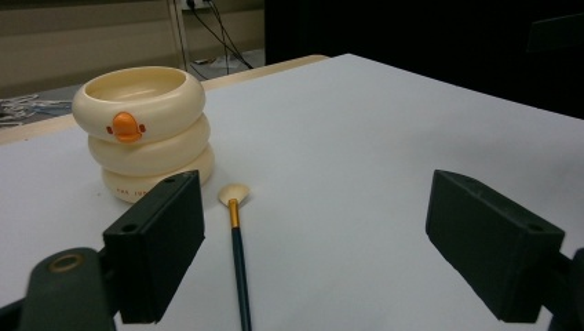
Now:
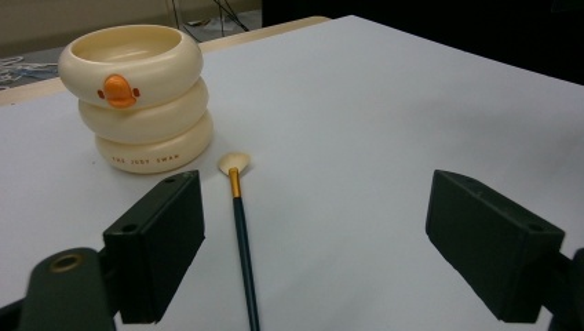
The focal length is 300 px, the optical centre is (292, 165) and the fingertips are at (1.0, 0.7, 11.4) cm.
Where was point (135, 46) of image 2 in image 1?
[143, 85]
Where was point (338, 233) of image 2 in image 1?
[336, 261]
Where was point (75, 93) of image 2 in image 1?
[85, 129]
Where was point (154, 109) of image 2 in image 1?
[159, 143]
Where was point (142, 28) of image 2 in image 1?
[150, 69]
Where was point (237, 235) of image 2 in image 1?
[235, 266]
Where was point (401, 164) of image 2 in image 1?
[399, 193]
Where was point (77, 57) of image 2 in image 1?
[90, 96]
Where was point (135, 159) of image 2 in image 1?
[138, 190]
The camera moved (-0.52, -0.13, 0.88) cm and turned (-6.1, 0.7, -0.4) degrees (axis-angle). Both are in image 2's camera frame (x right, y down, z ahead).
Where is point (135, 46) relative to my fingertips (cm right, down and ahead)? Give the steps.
Match in image 1: (143, 85)
Lens distortion: small
Without the rotation = (143, 85) rotated by (6.1, -0.7, 0.4) degrees = (134, 48)
Parallax in y = 48 - 46 = 2 px, too small to triangulate
Estimated depth: about 26.6 cm
Right of the camera: about -14.0 cm
Down from the camera: about -10.7 cm
From the fingertips = (right, down, depth) - fingertips = (-14.0, -10.7, 26.6) - (1.0, 0.7, 11.4) = (-15.0, -11.4, 15.2) cm
Would the fingertips close on that exact spot? no
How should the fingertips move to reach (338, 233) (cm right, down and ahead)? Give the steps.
Match in image 1: (336, 261)
Lens distortion: small
Without the rotation = (336, 261) rotated by (6.1, -0.7, 0.4) degrees = (331, 227)
Parallax in x = 331 - 338 = -7 px, too small to triangulate
Estimated depth: about 22.5 cm
Right of the camera = (x - centre x) * depth / focal length = (338 - 292) * 22.5 / 300 = 3.5 cm
Down from the camera = (y - centre y) * depth / focal length = (233 - 165) * 22.5 / 300 = 5.1 cm
From the fingertips = (right, down, depth) - fingertips = (3.5, 5.1, 22.5) - (1.0, 0.7, 11.4) = (2.5, 4.4, 11.1) cm
Would the fingertips close on that exact spot? no
